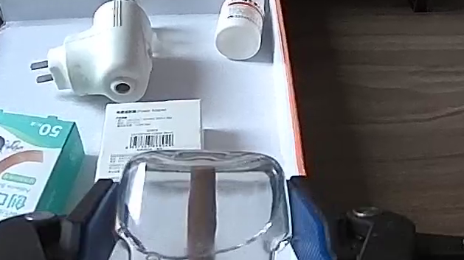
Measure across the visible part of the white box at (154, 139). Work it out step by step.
Physical span: about 5.7 cm
Endpoints: (101, 141), (201, 138)
Span in the image = sqrt((201 - 101)^2 + (141 - 138)^2) = 100 px
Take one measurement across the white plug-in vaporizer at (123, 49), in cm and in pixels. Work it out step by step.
Physical span: about 6.6 cm
Endpoints: (73, 92), (151, 26)
Span in the image = sqrt((151 - 73)^2 + (92 - 26)^2) = 102 px
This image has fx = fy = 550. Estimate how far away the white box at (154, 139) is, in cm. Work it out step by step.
Depth = focal length * physical span / span in the image = 550 * 5.7 / 100 = 31.4 cm
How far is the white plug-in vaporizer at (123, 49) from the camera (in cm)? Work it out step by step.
Depth = focal length * physical span / span in the image = 550 * 6.6 / 102 = 35.6 cm
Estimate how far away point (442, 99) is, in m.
0.35
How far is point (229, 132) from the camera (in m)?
0.34
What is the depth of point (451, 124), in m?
0.34
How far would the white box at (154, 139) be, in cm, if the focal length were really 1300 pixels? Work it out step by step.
Depth = focal length * physical span / span in the image = 1300 * 5.7 / 100 = 74.1 cm
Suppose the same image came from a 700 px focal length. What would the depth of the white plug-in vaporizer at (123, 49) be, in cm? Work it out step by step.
Depth = focal length * physical span / span in the image = 700 * 6.6 / 102 = 45.3 cm
